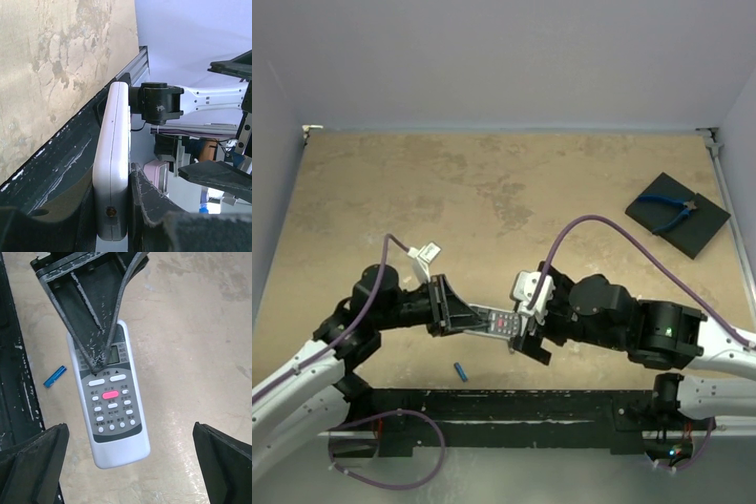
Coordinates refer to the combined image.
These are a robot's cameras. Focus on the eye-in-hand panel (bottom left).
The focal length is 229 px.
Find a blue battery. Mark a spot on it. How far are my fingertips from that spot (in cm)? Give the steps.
Where the fingertips would meet: pixel (131, 421), depth ≈ 14.8 cm
Blue battery: pixel (54, 376), depth ≈ 35.8 cm
Ahead = object depth - fingertip depth = 35.8 - 14.8 = 21.0 cm
Right of the fingertips ≈ -12.2 cm
Down from the fingertips ≈ -3.3 cm
Straight-line distance = sqrt(ahead^2 + right^2 + down^2) = sqrt(21.0^2 + (-12.2)^2 + (-3.3)^2) = 24.5 cm
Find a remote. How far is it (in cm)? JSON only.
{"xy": [114, 409], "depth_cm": 20.3}
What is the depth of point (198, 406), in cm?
40.3
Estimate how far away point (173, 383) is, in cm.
40.5
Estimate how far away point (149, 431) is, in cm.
37.3
